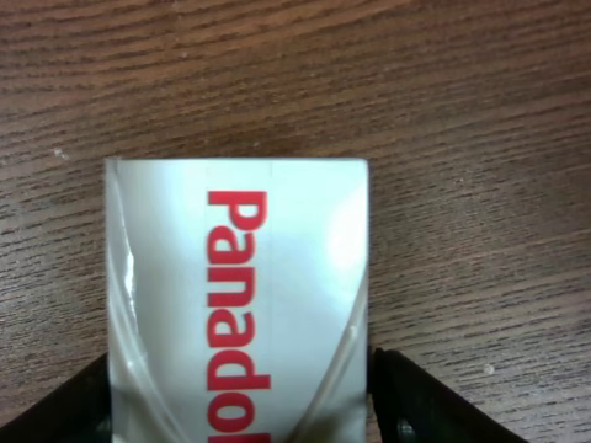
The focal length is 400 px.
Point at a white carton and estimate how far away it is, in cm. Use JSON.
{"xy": [238, 233], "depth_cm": 7.1}
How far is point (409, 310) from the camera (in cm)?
10.1
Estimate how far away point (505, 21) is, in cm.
10.1
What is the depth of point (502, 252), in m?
0.101
